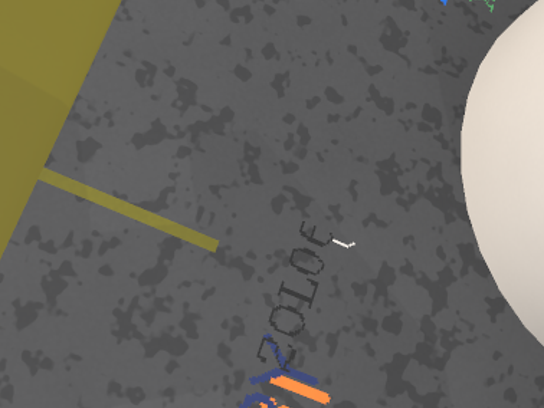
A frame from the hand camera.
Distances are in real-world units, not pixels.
Measure the straight-line distance from pixel (396,369) to pixel (423,267).
Answer:
17 mm.
Where along the depth axis is pixel (153,332), counting from the camera?
Answer:
117 mm.
Need depth of pixel (423,267) from the camera.
Answer:
133 mm.
Camera-to-pixel (515,309) range?
Answer:
134 mm.
